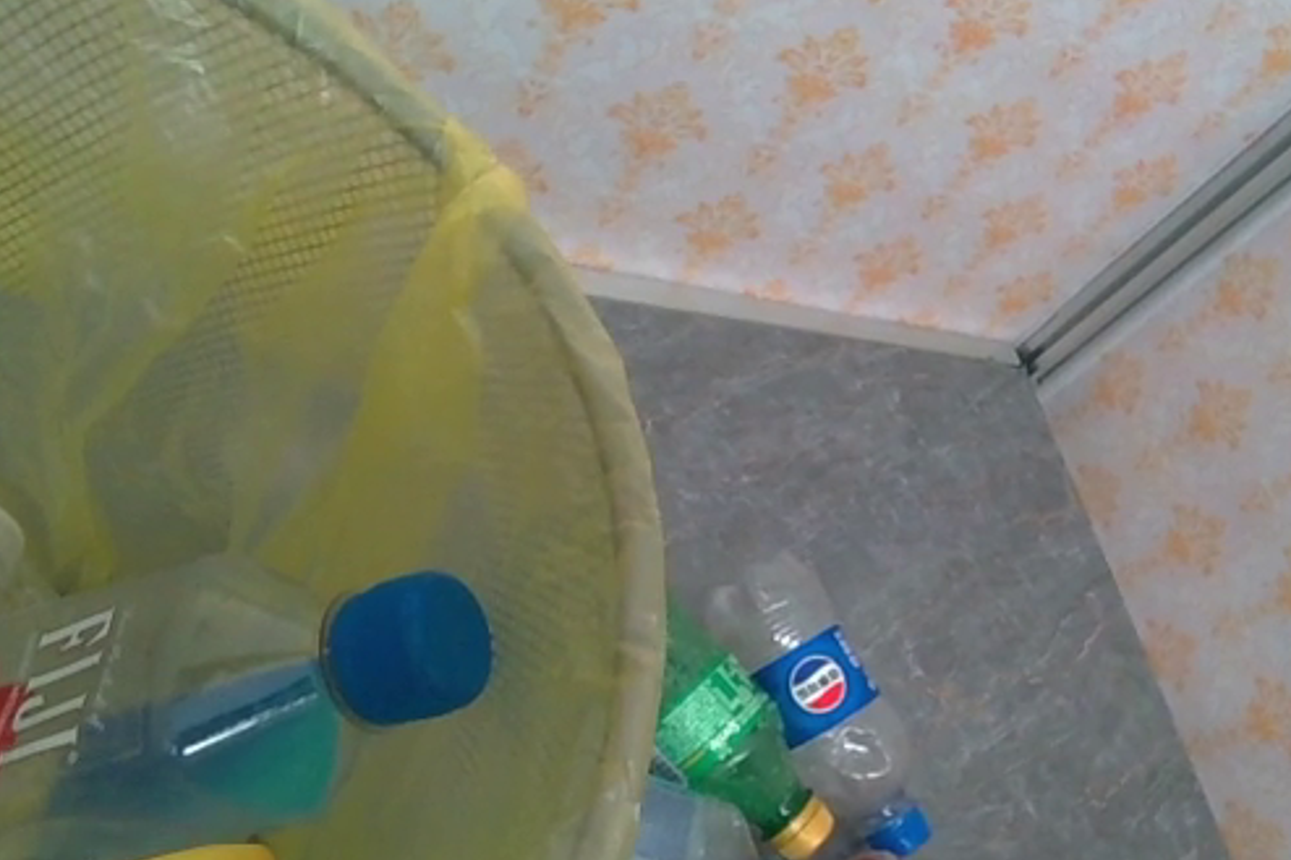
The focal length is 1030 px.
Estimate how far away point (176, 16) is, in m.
0.20
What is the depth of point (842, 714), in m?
0.49
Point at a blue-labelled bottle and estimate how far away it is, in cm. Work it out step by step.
Location: (848, 738)
Edges: (745, 571), (914, 851)
Size in the image = √((914 - 745)² + (851 - 571)²) = 327 px
Real size ≈ 15.7 cm
Distance from the camera = focal length × real size / size in the image = 1030 × 15.7 / 327 = 49.5 cm
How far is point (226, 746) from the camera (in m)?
0.21
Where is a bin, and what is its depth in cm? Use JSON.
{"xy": [262, 312], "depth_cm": 23.9}
